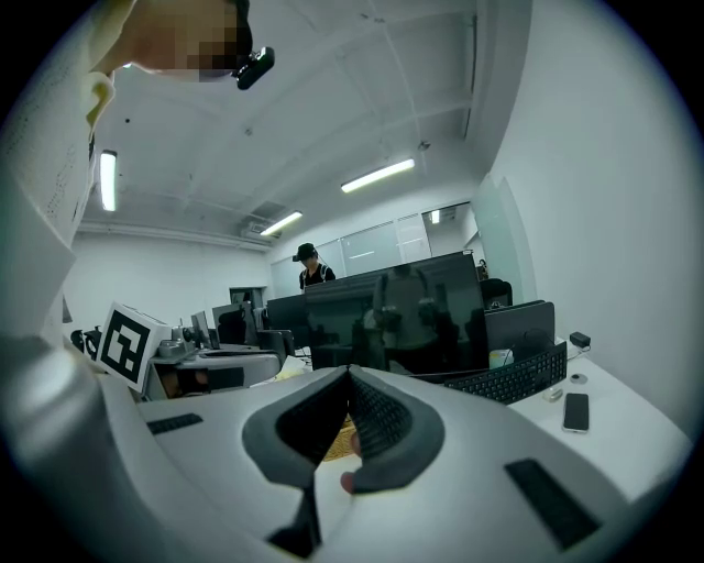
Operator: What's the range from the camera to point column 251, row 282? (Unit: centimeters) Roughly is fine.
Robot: 394 centimeters
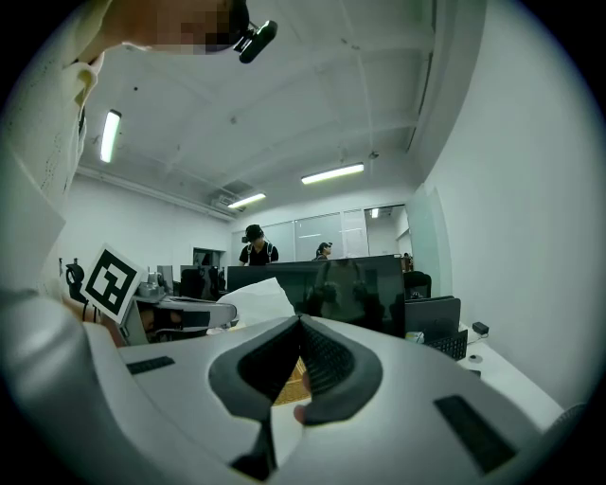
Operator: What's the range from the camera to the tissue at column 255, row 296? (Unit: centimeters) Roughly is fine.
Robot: 20 centimeters
